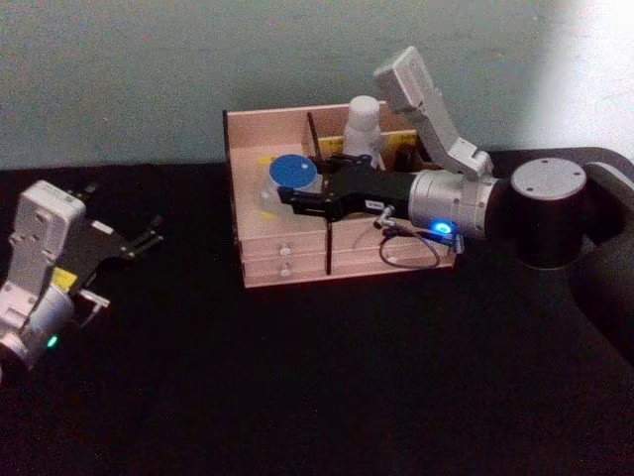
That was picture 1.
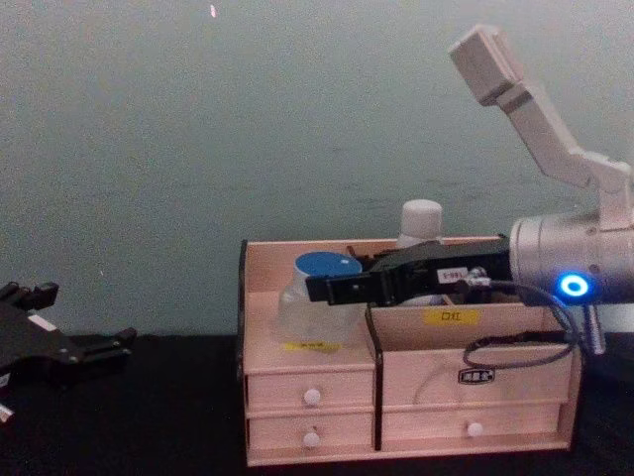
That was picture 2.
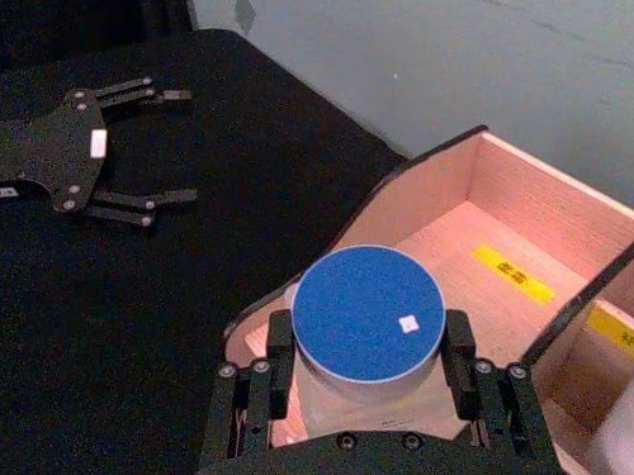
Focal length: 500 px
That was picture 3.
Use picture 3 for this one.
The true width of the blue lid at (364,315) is 1.8 in.
